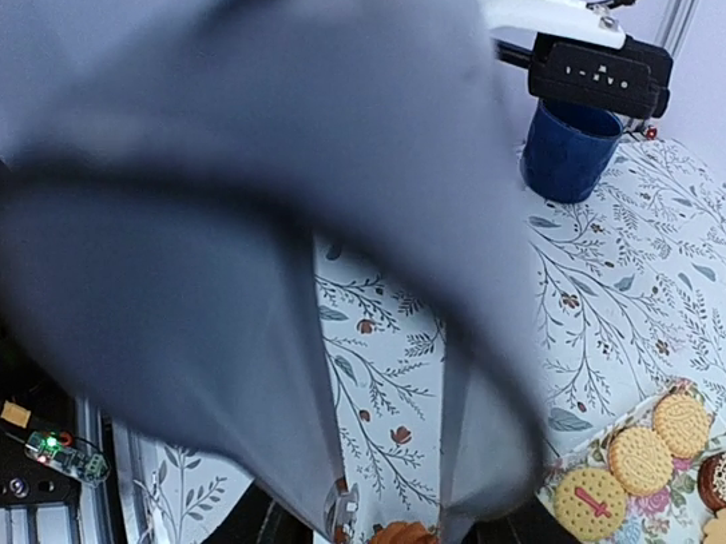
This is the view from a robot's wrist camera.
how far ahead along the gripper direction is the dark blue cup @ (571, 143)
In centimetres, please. Approximately 31.2cm
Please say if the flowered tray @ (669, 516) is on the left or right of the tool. Right
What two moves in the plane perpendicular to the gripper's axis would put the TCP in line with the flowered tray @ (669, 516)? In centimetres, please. Right: 18.3cm and down: 17.0cm
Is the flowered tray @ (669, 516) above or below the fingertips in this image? Below
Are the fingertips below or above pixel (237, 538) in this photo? Above
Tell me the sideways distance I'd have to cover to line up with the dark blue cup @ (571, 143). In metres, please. Right: 0.174m
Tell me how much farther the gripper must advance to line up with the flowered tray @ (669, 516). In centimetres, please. Approximately 4.3cm
